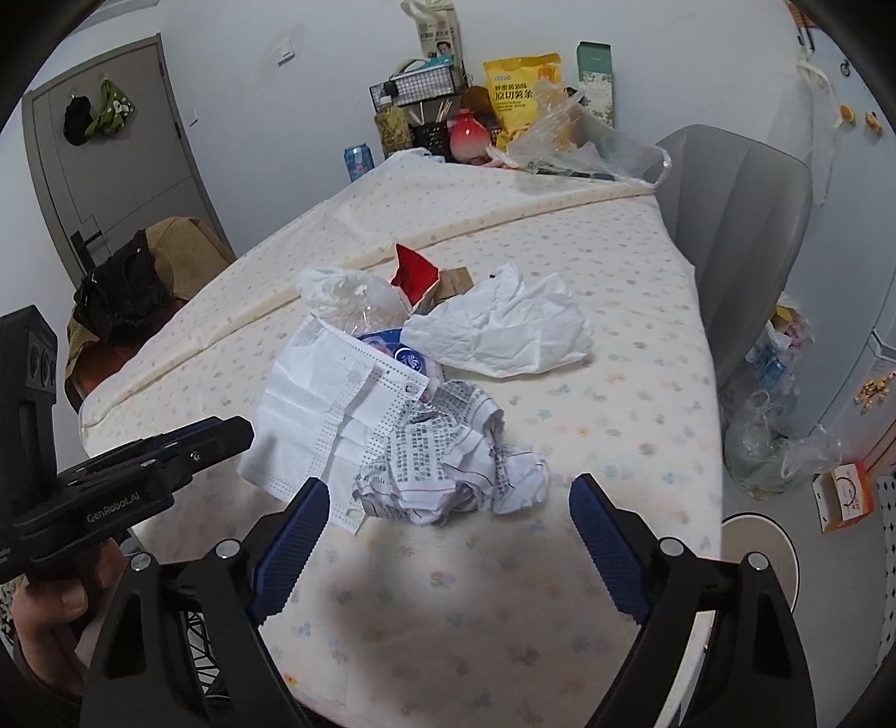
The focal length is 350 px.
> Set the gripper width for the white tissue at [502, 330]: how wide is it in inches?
3.2
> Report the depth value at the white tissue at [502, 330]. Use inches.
7.6
